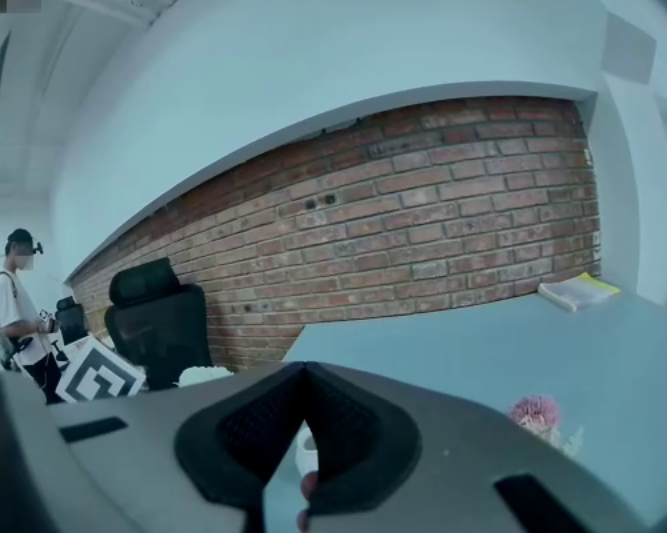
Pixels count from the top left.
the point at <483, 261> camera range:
23.8 in.
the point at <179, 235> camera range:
33.5 in.
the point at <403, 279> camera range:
26.6 in.
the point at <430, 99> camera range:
18.8 in.
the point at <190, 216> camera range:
31.9 in.
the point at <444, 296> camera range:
25.8 in.
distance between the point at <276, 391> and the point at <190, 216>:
40.4 in.
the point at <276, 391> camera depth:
3.2 in.
